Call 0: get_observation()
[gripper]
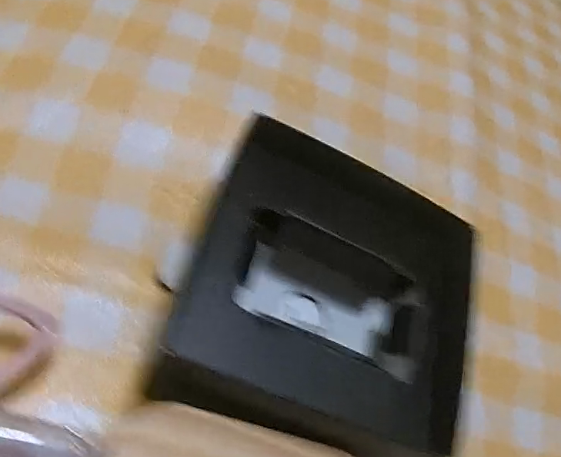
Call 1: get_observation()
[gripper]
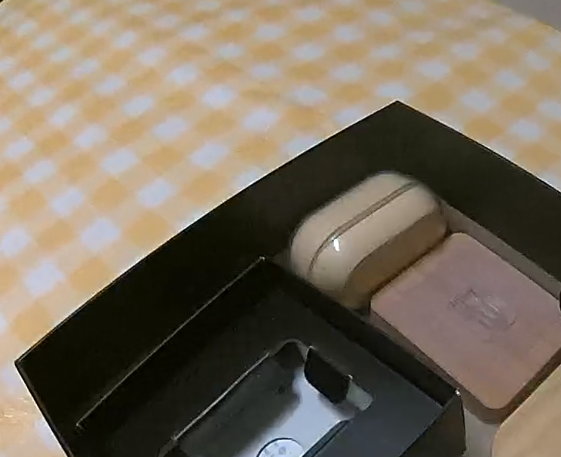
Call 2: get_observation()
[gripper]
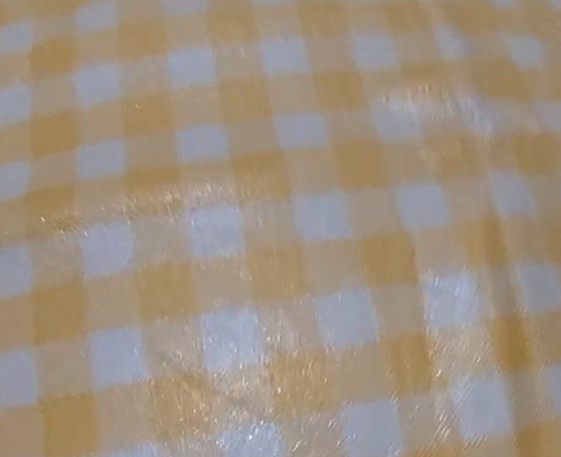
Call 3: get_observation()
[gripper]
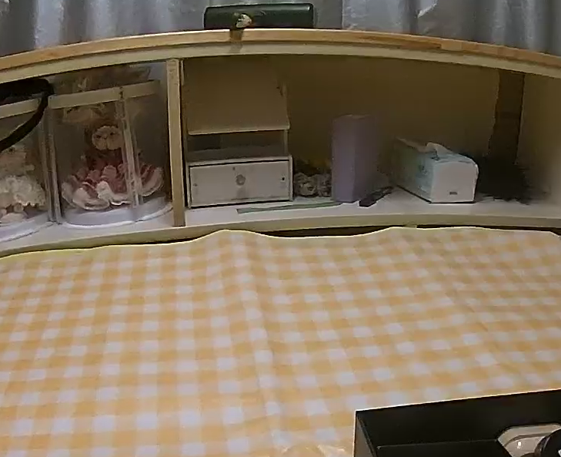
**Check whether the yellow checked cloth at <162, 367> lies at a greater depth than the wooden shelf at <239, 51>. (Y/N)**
N

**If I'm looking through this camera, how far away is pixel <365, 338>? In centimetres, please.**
around 60.6 cm

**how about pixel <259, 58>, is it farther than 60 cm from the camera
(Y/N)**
Y

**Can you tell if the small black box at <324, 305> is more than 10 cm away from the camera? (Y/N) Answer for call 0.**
Y

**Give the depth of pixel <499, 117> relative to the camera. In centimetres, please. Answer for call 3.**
around 111.4 cm

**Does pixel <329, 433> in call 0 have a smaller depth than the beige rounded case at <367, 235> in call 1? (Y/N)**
Y

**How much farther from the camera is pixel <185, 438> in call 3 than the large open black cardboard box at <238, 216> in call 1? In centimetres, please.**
22.9 cm

